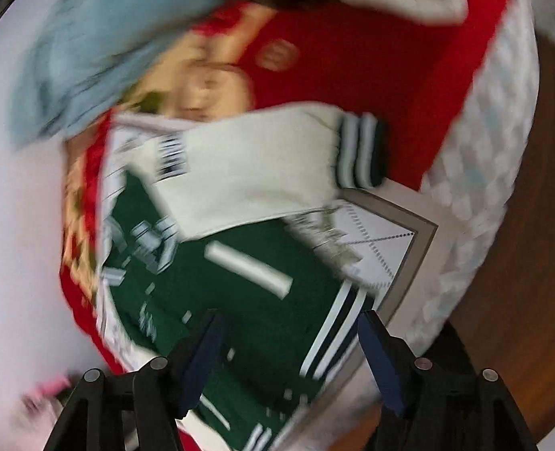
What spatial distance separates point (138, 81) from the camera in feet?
1.443

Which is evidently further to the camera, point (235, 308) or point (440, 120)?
point (235, 308)

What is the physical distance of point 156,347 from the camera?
466 millimetres

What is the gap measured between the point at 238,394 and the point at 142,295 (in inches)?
11.41

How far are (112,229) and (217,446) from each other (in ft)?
2.049

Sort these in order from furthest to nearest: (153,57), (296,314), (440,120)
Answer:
(153,57)
(296,314)
(440,120)

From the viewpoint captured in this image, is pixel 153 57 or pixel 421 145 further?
pixel 153 57

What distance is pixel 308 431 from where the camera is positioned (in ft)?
0.975

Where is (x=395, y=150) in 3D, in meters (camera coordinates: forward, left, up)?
(0.249, -0.132, 0.088)

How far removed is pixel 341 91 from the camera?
0.258m

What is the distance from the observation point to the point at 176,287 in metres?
0.393

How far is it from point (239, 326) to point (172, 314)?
16.1 cm

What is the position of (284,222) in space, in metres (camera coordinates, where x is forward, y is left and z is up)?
(0.313, -0.009, 0.003)

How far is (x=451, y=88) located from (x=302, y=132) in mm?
187

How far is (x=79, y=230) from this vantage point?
2.217ft

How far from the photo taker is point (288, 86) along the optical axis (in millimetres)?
286

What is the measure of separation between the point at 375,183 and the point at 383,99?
10.2cm

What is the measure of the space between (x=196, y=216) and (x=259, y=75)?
22.4 cm

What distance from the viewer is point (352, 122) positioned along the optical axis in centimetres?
24.8

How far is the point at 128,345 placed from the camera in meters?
0.563

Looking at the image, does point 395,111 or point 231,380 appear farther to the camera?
point 231,380

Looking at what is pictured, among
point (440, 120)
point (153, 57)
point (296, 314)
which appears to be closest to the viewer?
point (440, 120)

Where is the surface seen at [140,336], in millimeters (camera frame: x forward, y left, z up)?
(507, 351, -270)
